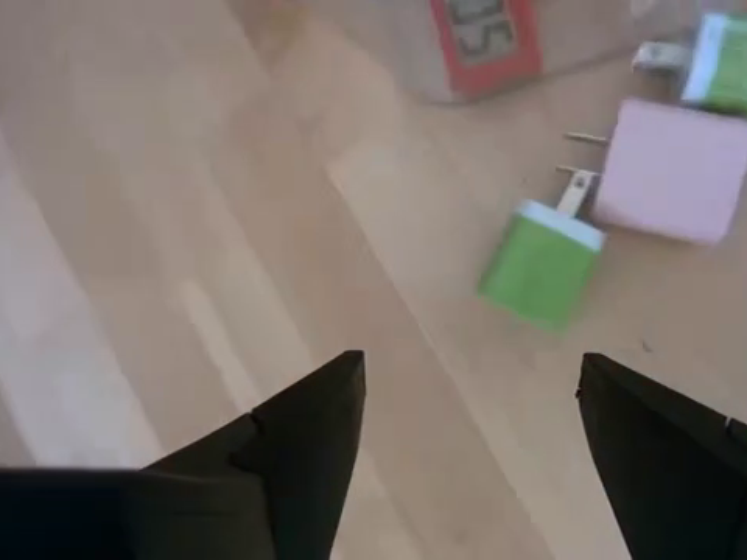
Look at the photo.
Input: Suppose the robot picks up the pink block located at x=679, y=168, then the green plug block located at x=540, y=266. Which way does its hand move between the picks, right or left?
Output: left
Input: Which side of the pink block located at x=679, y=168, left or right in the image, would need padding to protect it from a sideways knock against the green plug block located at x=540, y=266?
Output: left
